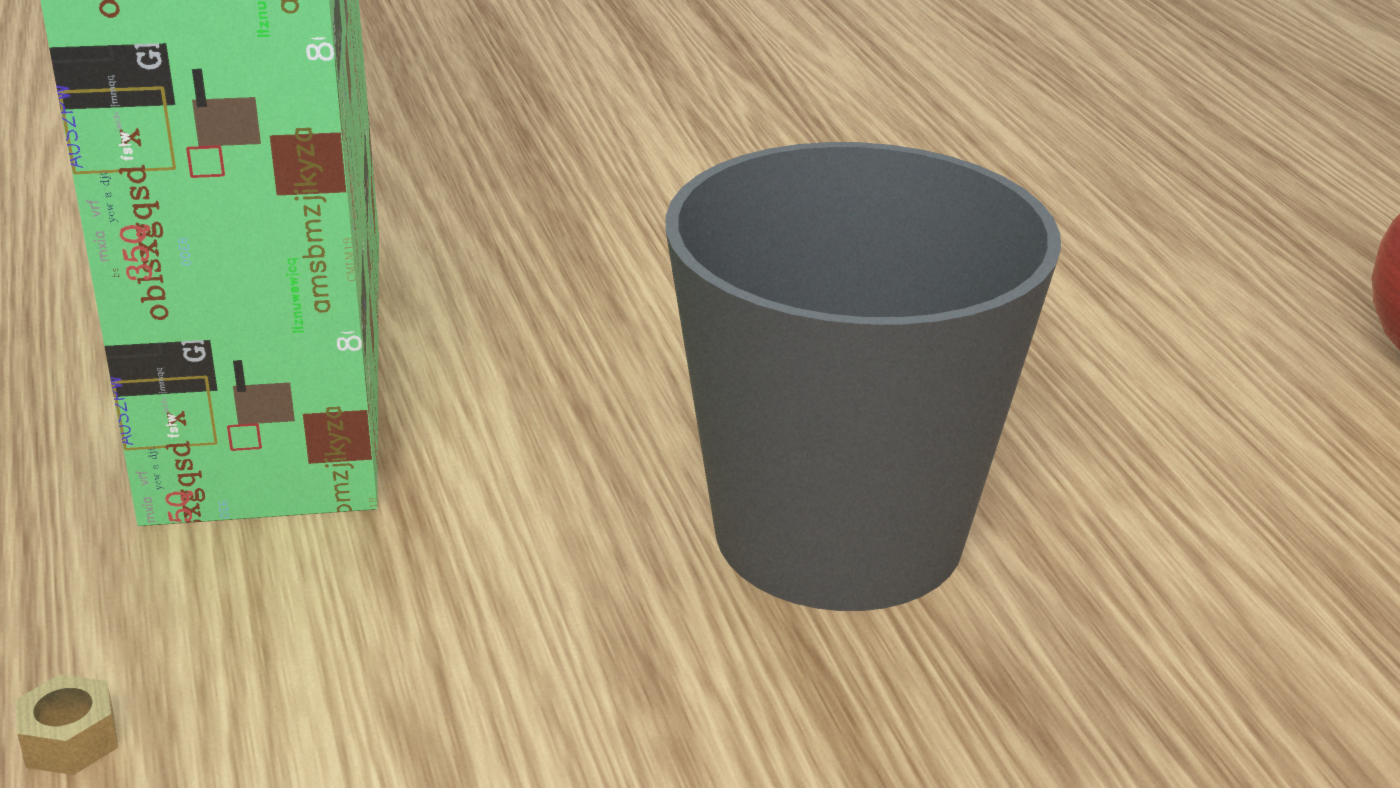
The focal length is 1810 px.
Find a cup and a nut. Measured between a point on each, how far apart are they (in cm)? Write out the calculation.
Cup: pixel (845, 402), depth ≈ 39.5 cm
Nut: pixel (58, 711), depth ≈ 39.9 cm
Gap across the image ≈ 18.6 cm
Depth gap = 39.9 − 39.5 = 0.4 cm
Total distance = √(gap across the image² + depth gap²) = √(18.6² + 0.4²) = 18.6 cm
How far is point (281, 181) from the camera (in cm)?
41.7
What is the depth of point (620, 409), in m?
0.513
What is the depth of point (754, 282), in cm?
46.0
